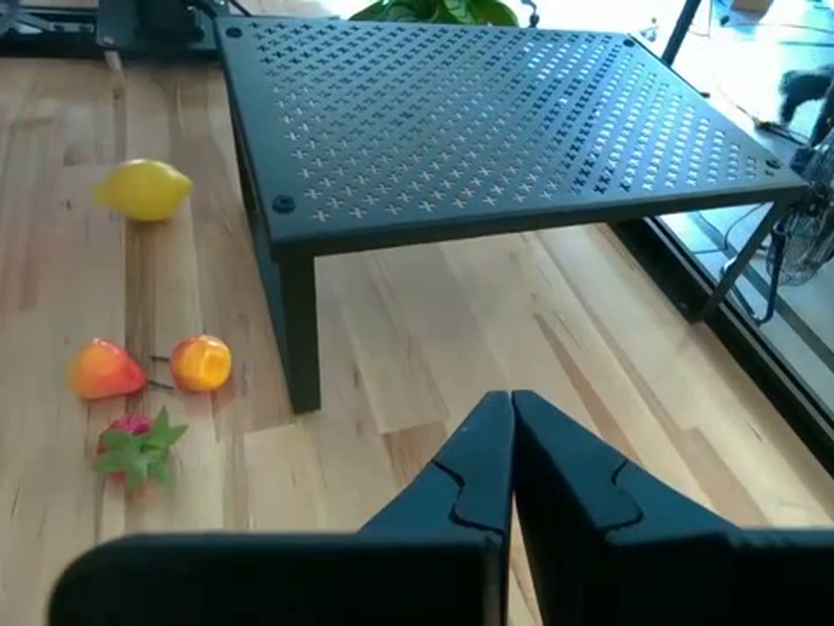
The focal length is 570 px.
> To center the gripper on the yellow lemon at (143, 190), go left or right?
left
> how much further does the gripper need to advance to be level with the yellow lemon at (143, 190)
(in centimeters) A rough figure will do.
30
